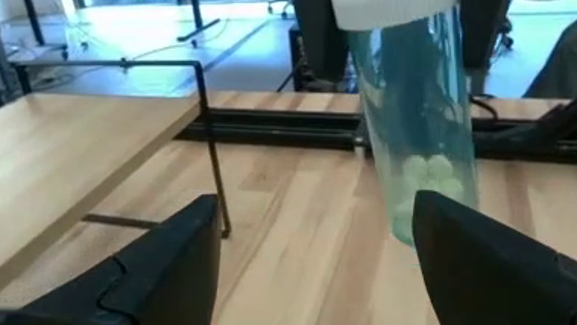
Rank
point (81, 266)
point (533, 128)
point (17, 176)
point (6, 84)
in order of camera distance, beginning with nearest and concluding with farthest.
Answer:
1. point (17, 176)
2. point (81, 266)
3. point (533, 128)
4. point (6, 84)

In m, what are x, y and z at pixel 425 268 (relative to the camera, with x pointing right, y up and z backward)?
(0.027, -0.021, -0.101)

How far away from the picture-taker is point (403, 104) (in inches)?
4.17

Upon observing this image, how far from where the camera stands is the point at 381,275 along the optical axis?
16.88 inches

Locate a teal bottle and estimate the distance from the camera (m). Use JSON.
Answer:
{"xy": [415, 100], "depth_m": 0.105}

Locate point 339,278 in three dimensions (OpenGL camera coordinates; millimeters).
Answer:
(43, -99, -432)

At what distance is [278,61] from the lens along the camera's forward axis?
3.366 m

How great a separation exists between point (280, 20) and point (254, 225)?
3971mm

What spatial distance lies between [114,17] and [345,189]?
475.7cm

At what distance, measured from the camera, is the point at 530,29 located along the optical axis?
3422 millimetres

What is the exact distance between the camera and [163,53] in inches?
146.51

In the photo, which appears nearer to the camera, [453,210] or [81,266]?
[453,210]

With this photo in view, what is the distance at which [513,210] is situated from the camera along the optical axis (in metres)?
0.492

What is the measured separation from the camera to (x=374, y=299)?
405mm

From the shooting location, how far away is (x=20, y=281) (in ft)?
1.512

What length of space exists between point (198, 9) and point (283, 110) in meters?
3.939

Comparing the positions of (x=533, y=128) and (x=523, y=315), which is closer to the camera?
(x=523, y=315)

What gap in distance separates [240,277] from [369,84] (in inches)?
14.26
